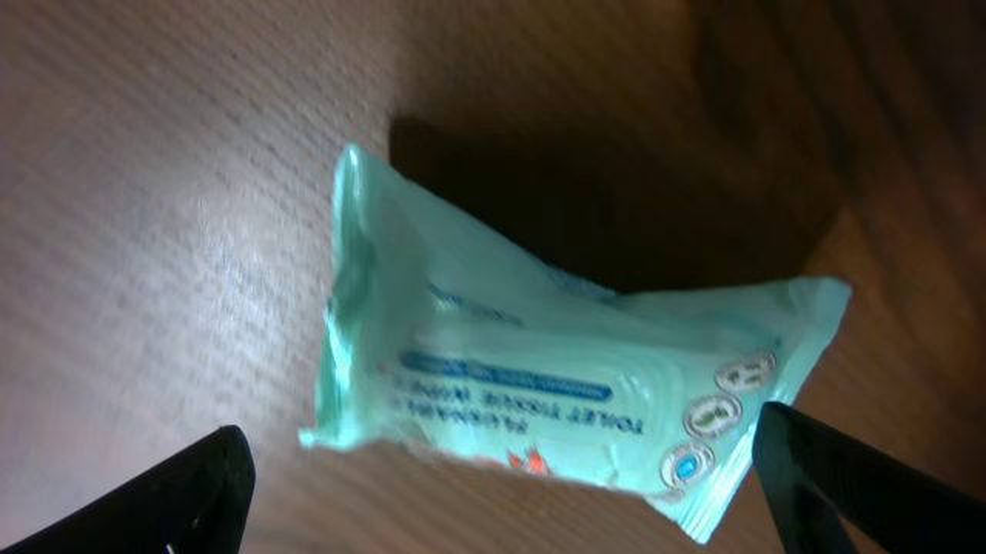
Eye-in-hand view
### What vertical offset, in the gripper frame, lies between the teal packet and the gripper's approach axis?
up 9 mm

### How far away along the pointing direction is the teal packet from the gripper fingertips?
16 mm

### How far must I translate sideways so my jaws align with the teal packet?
right 6 mm

